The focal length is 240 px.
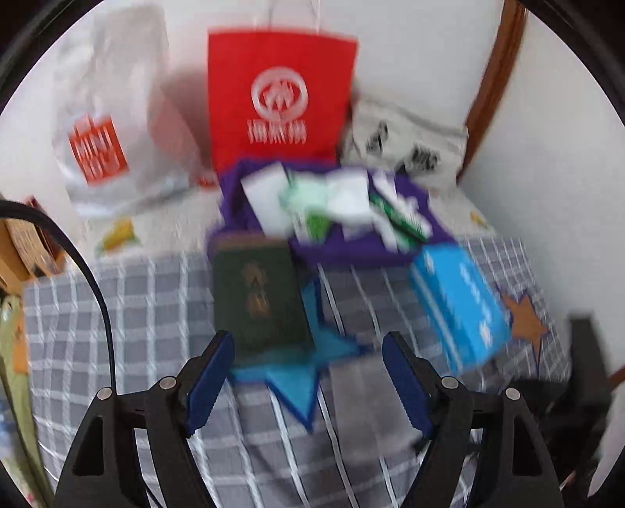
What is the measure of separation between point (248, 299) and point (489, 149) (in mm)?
804

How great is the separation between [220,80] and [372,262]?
1.146 feet

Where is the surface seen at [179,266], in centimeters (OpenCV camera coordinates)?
(-15.4, -0.6, 25.8)

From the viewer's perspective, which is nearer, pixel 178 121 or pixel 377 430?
pixel 377 430

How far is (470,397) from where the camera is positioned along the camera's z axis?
58mm

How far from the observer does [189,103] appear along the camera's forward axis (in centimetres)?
34.2

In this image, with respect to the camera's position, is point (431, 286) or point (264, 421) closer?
point (264, 421)

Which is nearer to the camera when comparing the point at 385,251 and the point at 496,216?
the point at 385,251

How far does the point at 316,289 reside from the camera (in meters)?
0.284

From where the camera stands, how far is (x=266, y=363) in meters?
0.203

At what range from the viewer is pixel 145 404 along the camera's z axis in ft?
0.175

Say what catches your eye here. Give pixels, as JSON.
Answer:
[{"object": "white wall", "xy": [410, 59]}]

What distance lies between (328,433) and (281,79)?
45.2cm

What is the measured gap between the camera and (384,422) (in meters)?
0.198

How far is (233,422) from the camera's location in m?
0.180

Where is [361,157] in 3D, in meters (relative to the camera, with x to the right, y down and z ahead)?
(0.102, -0.218, 0.416)

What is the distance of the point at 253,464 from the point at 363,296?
22.4 centimetres

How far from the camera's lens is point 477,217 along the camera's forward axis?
0.486m
